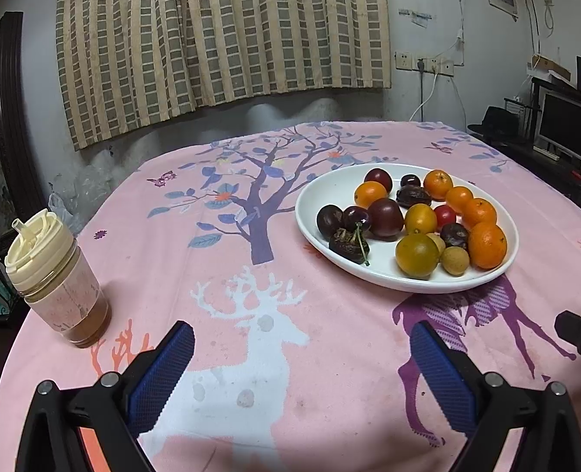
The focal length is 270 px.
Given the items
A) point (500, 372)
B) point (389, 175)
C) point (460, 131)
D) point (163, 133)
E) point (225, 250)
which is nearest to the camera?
point (500, 372)

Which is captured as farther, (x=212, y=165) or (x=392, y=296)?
(x=212, y=165)

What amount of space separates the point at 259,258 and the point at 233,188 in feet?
0.625

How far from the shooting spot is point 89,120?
865 mm

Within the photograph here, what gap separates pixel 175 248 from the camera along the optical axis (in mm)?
305

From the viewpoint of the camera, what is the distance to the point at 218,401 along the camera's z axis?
153 millimetres

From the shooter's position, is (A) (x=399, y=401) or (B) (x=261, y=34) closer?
(A) (x=399, y=401)

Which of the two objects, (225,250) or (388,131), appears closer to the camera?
(225,250)

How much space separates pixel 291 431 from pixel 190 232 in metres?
0.271

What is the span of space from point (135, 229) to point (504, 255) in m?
0.464

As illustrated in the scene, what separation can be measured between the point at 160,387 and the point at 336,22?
1.098m

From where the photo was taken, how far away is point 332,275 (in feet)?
0.792

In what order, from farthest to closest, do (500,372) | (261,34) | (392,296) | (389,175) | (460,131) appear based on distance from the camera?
(261,34) → (460,131) → (389,175) → (392,296) → (500,372)

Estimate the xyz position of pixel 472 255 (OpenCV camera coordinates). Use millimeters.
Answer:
(167, 16, 203)

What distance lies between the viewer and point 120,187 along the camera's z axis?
0.511m

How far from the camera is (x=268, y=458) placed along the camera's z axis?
119mm

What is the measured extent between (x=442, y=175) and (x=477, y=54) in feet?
4.316

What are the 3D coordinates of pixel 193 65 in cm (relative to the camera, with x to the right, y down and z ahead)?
(-35.9, -62.7, 78.0)

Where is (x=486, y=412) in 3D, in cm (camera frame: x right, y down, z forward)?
(5.3, 4.7, 4.5)

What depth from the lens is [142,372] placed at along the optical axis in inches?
2.73

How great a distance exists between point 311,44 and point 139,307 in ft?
3.625

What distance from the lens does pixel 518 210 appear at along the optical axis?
29.2cm

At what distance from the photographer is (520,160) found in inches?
32.28
